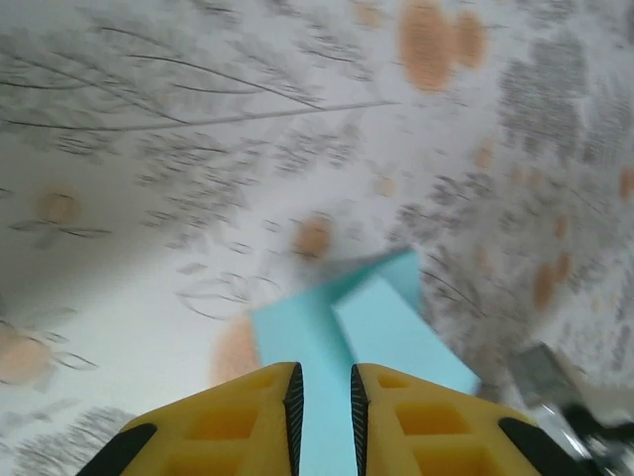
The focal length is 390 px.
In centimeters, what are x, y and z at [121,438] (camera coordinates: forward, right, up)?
(6.0, -3.1, -3.1)

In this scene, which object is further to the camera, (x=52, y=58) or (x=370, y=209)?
(x=370, y=209)

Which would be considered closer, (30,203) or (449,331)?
(30,203)

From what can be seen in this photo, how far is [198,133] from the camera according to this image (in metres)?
0.130

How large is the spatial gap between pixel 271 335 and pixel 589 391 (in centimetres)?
14.1

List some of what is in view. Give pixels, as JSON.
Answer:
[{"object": "paper", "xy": [396, 328]}]

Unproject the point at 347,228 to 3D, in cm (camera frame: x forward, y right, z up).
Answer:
(17.5, 1.2, 0.5)

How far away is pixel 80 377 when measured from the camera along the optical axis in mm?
114

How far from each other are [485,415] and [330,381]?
12.0 cm

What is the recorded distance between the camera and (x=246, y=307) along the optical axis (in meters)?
0.146

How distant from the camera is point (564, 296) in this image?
0.343 m

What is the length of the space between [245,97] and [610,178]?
41.8cm

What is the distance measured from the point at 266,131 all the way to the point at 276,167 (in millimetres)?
14

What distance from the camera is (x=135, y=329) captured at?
4.82 inches

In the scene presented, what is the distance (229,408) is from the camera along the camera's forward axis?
0.231ft

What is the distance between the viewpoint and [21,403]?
0.347 feet

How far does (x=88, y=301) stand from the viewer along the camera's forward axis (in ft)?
0.373

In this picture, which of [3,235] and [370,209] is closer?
[3,235]
